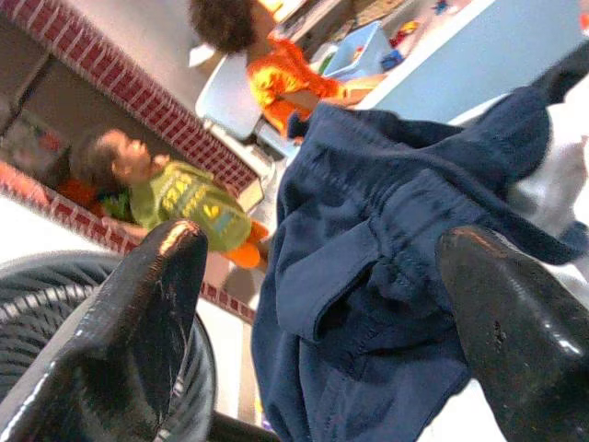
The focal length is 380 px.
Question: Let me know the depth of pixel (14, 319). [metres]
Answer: 0.310 metres

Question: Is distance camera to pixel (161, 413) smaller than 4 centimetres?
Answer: no

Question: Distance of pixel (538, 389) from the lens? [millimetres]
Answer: 61 millimetres

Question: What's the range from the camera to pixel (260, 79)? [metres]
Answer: 1.054 metres

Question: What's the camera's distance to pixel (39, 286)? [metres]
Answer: 0.316 metres

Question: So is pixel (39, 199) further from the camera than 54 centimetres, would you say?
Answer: yes

